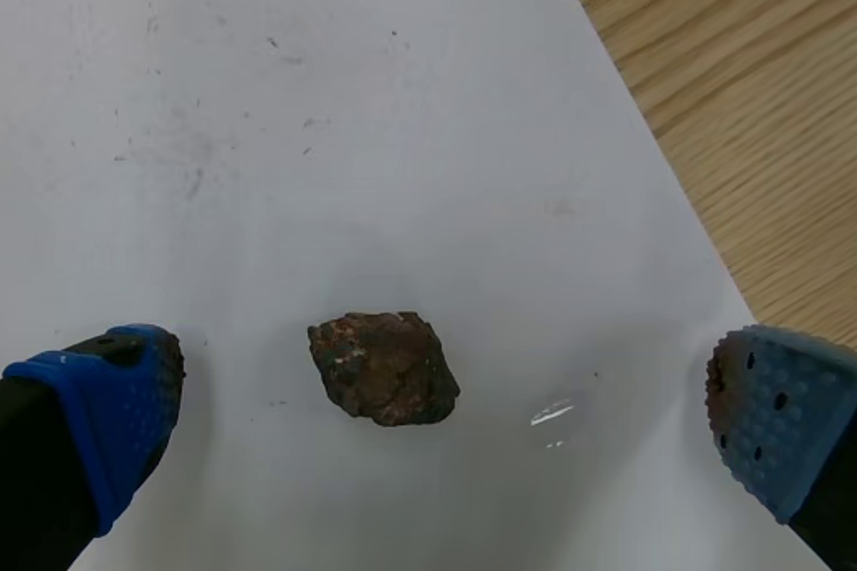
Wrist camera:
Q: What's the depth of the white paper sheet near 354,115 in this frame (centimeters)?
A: roughly 10.7cm
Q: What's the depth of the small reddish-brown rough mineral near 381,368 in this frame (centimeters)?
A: roughly 10.5cm
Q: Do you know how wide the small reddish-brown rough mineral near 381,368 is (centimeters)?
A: roughly 2.2cm
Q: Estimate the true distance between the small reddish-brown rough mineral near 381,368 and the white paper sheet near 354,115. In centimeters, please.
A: roughly 4.2cm
